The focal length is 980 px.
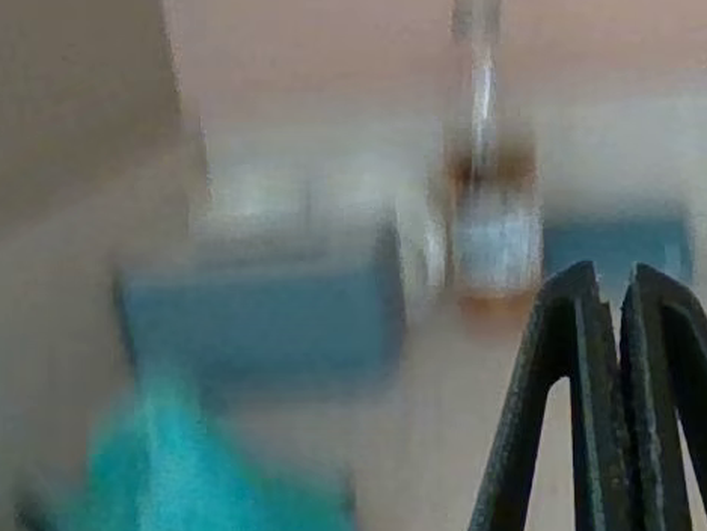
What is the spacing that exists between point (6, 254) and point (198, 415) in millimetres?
153

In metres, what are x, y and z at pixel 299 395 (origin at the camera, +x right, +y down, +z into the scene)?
(-0.032, 0.083, 0.631)

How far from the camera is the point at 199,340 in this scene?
62.5cm

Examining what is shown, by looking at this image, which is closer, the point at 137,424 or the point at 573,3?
the point at 137,424

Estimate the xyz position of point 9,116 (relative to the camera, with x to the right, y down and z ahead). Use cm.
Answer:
(-17.9, -7.8, 57.0)

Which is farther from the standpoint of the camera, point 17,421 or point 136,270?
point 136,270

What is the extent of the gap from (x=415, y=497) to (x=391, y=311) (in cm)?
16.8

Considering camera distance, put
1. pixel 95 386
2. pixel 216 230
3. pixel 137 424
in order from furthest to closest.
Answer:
pixel 216 230
pixel 95 386
pixel 137 424

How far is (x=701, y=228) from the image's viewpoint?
76.4 centimetres

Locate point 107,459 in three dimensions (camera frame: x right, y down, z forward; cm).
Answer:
(-11.3, 9.2, 48.2)

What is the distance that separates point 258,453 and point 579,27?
414mm

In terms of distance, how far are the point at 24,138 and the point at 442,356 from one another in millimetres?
284

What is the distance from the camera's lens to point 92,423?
1.928ft

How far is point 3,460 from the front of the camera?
50.3 centimetres

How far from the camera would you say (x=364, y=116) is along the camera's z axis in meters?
0.784

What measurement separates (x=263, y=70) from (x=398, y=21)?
0.370ft

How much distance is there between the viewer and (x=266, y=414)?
0.621 m

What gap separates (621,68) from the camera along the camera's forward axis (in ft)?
2.502

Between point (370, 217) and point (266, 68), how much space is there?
164 millimetres

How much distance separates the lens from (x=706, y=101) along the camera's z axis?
2.415ft

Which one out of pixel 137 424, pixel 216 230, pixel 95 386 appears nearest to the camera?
pixel 137 424

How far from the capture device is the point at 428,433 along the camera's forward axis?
562 mm

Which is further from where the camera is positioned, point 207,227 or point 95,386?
point 207,227
